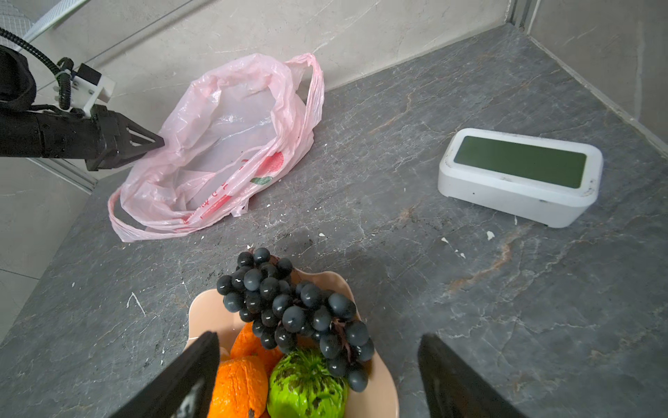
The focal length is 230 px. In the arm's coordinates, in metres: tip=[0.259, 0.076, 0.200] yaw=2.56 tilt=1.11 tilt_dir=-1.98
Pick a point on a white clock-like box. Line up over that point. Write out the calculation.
White clock-like box: pixel (520, 175)
Where the gripper would land: (370, 365)
Error right in the image ≈ 0.176 m
Error up in the image ≈ 0.153 m
Image right, in the arm's axes = (cos(yaw), sin(yaw)) = (cos(2.56), sin(2.56)) = (-0.836, 0.549)
Image up, in the arm's axes = (-sin(yaw), cos(yaw)) = (-0.549, -0.836)
Move = error right · image right + error up · image up = 0.176 · (-0.836, 0.549) + 0.153 · (-0.549, -0.836) = (-0.231, -0.031) m
New position = tip + move = (0.259, 0.076) + (-0.231, -0.031) = (0.028, 0.045) m
Length of the move = √((-0.231)² + (-0.031)²) = 0.233 m
Lined up already (within 0.02 m)? 0.233 ≥ 0.02, so no
